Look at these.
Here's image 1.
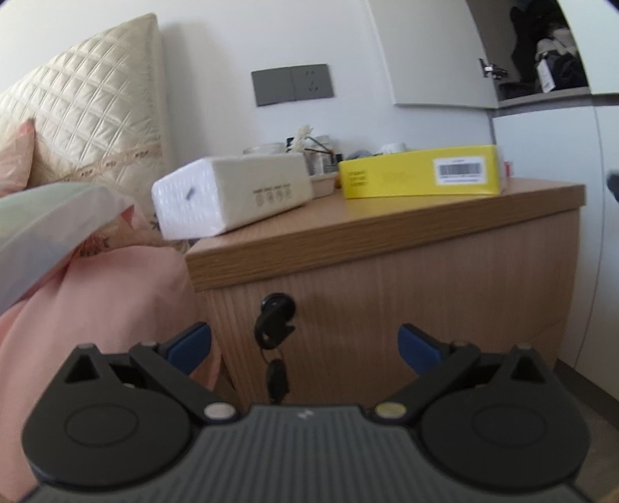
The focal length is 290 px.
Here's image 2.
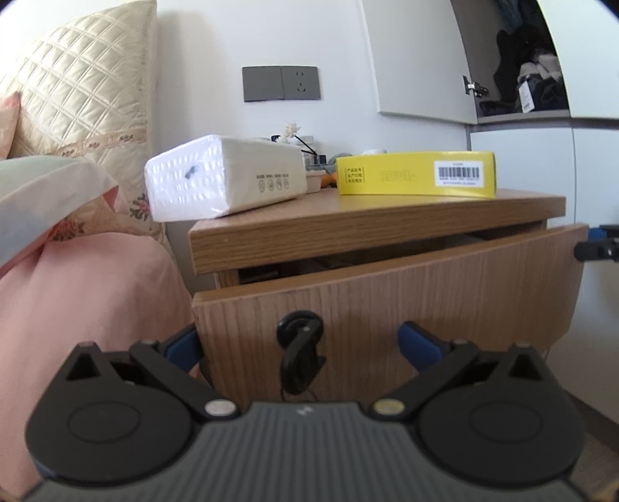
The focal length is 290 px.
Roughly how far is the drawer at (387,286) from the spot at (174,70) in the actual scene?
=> approx. 62.8 cm
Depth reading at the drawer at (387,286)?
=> approx. 13.6 cm
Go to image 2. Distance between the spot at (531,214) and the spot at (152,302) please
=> approx. 40.2 cm
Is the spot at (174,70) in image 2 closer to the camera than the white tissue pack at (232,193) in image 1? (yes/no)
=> no
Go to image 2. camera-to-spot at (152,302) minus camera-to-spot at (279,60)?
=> approx. -26.9 cm
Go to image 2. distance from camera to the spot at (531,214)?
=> approx. 22.2 cm
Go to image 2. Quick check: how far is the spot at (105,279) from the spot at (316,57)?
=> approx. 63.0 cm
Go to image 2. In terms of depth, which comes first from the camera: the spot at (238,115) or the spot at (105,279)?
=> the spot at (105,279)
